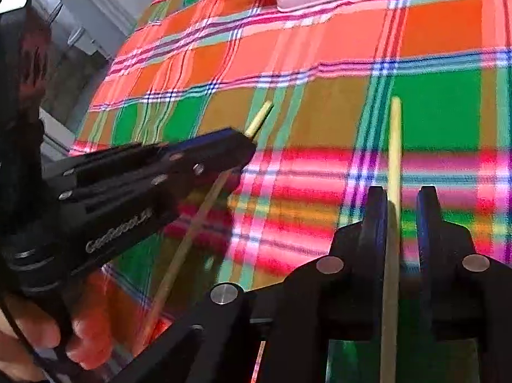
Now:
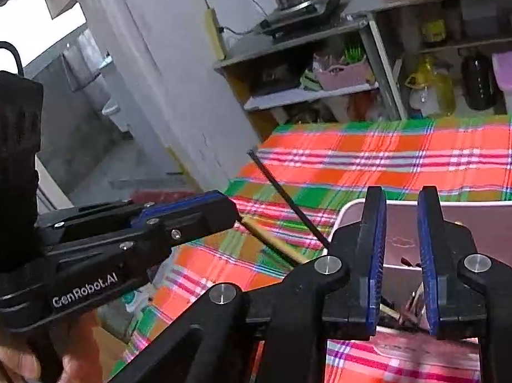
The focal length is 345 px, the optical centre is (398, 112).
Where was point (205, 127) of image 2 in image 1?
hidden
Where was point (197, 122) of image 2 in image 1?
out of view
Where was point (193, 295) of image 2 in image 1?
[122, 71]
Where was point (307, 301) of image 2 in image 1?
on the gripper
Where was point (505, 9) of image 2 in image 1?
out of view
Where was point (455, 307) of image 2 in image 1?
on the gripper
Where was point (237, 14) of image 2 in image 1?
out of view
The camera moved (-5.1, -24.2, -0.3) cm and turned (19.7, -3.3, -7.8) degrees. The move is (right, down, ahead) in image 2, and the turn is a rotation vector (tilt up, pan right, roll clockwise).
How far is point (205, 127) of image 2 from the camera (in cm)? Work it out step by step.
Match in image 1: hidden, so can't triangulate
Depth by eye ≈ 134.1 cm
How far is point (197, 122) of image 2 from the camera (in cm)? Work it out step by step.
Match in image 1: out of view, so can't triangulate
Depth by eye ≈ 129.8 cm
